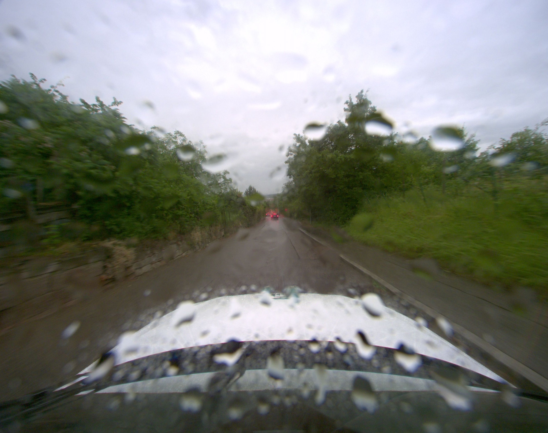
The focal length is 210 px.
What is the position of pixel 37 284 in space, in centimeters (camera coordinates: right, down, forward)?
(-341, 97, 291)

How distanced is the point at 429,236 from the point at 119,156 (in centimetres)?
765

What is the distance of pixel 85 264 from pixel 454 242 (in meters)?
7.04

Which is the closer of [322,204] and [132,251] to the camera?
[132,251]

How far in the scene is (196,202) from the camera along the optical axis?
916cm

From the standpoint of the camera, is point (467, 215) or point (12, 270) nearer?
point (12, 270)

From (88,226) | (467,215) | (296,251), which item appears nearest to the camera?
(88,226)

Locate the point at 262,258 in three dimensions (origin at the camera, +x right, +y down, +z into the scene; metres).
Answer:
(-0.52, 1.43, 6.87)

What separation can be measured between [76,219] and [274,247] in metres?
6.52

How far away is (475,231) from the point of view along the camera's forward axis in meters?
4.28

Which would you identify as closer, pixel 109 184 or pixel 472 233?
pixel 109 184

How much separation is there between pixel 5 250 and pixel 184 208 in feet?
16.3

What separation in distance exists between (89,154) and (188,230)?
4279 mm

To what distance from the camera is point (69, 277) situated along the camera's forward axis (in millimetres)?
3358

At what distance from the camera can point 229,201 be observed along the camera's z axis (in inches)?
936

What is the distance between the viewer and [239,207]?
20.7 m

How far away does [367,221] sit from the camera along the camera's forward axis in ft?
31.1

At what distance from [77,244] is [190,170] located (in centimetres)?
1434

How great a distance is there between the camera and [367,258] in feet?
19.5

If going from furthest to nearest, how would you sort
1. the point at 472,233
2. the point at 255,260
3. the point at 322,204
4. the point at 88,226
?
the point at 322,204
the point at 255,260
the point at 472,233
the point at 88,226

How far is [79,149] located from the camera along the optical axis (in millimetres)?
4238

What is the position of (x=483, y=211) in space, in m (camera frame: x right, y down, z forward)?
(4.55, -0.07, 4.53)

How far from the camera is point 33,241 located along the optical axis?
3340 millimetres
